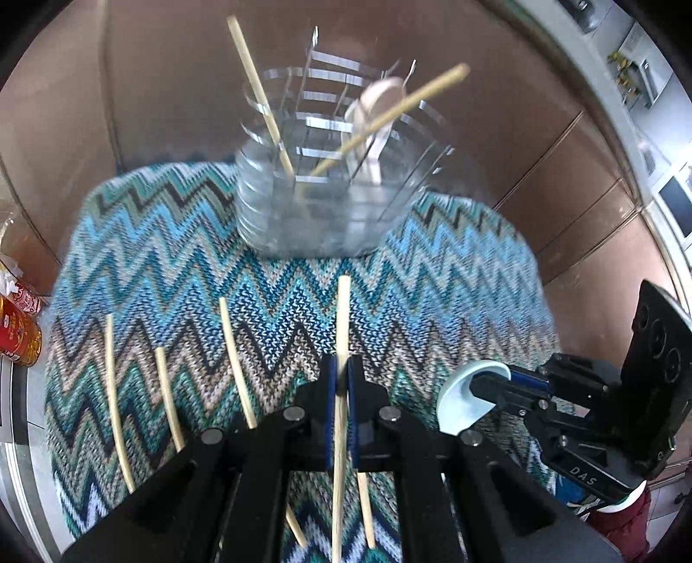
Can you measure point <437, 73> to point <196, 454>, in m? 0.324 metres
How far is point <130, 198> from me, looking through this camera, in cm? 19.6 centimetres
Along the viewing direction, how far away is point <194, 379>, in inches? 6.2 inches
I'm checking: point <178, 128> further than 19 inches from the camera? no
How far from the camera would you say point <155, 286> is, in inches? 6.9 inches
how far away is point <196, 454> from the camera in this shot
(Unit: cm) 5.1 centimetres
